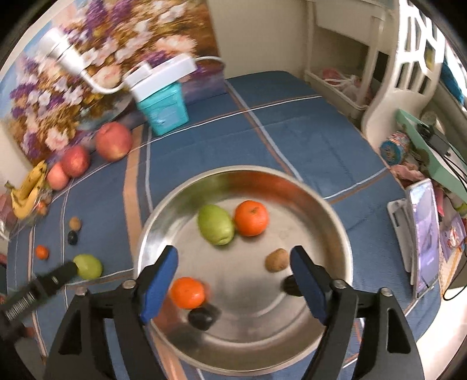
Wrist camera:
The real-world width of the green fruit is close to 0.037 meters.
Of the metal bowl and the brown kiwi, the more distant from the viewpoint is the metal bowl.
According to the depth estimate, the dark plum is 0.151 meters from the camera.
